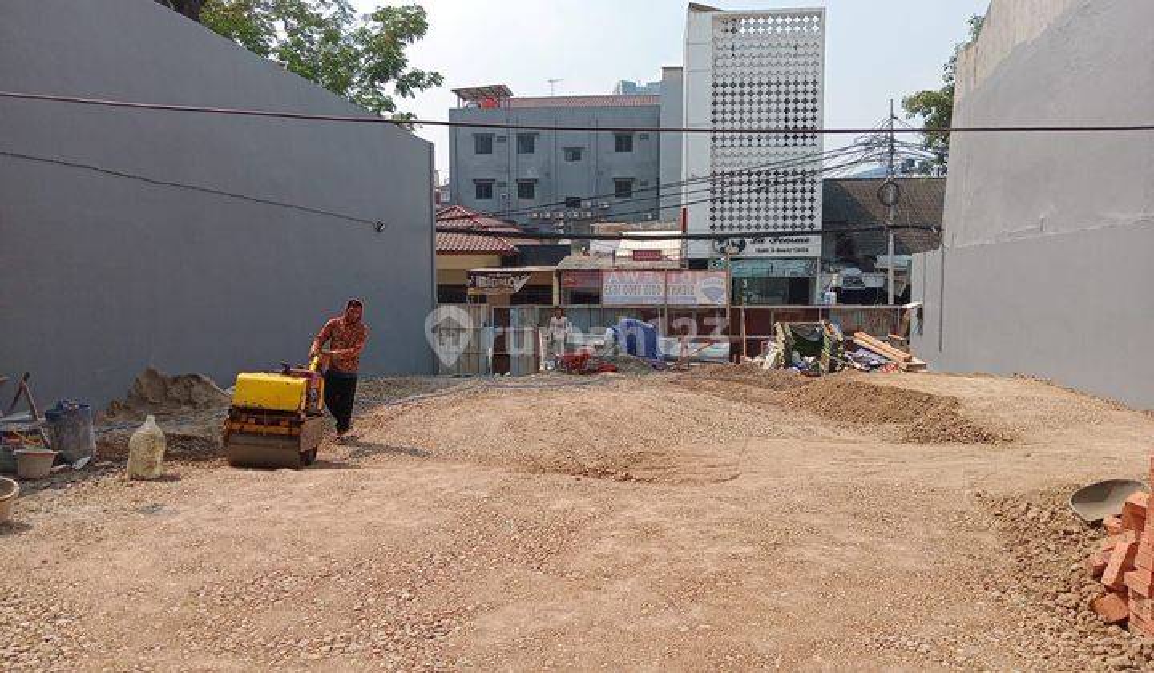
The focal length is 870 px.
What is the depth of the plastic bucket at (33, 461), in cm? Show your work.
Edge pixels: (14, 456), (57, 456)
Real span ≈ 34.2 cm
Apparent span = 57 - 14 = 43 px
Distance = focal length × real span / apparent span = 870 × 34.2 / 43 = 692.0 cm
